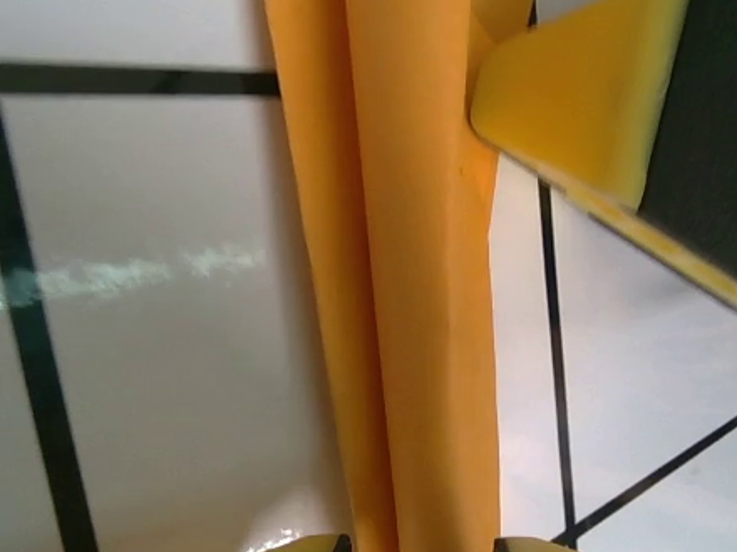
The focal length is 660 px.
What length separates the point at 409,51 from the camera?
95mm

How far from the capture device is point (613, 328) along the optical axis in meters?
0.157

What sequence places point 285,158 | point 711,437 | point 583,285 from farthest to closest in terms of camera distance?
point 711,437
point 583,285
point 285,158

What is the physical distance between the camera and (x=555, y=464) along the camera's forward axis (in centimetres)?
14.4

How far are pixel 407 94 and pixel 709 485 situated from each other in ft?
0.534

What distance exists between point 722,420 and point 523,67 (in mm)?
141

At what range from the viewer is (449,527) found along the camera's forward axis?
0.107 m

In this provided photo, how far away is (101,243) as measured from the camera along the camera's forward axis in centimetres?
8.7

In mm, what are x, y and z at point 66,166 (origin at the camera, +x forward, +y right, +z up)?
(85, -37, 13)

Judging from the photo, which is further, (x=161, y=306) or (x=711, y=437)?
(x=711, y=437)

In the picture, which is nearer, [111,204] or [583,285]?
[111,204]

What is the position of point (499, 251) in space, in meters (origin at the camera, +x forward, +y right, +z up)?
(0.132, 0.026, 0.005)

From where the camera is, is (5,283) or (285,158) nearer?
(5,283)

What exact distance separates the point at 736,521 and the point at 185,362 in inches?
7.68

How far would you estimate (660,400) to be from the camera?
6.75 inches

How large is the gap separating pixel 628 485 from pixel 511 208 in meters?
0.083

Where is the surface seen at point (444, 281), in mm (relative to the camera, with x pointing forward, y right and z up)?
(102, 12, -1)

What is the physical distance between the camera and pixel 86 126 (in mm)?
86

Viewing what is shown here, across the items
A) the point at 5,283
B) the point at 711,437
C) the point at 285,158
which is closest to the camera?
the point at 5,283

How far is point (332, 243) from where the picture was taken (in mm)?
103

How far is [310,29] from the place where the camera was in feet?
0.325

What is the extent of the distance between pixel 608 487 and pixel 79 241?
0.434ft

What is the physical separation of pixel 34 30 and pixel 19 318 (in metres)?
0.034
